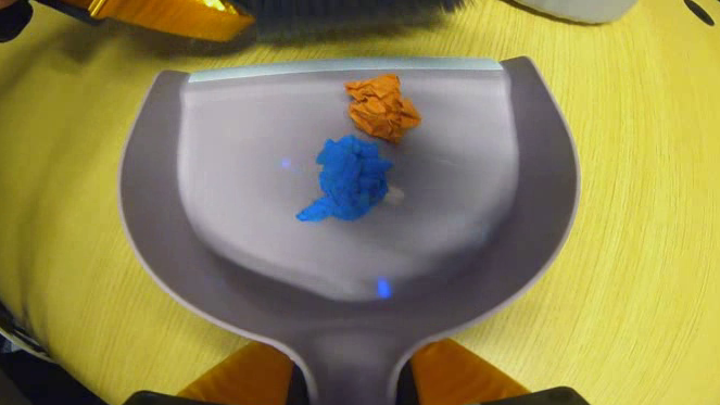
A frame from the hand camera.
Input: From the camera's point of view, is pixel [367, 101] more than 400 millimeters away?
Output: no
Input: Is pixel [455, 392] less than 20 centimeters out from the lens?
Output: yes
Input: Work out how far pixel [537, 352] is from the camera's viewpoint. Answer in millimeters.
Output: 156
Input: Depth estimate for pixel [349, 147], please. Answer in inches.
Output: 7
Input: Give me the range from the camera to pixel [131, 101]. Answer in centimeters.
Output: 21
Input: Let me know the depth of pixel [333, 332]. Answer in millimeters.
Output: 128
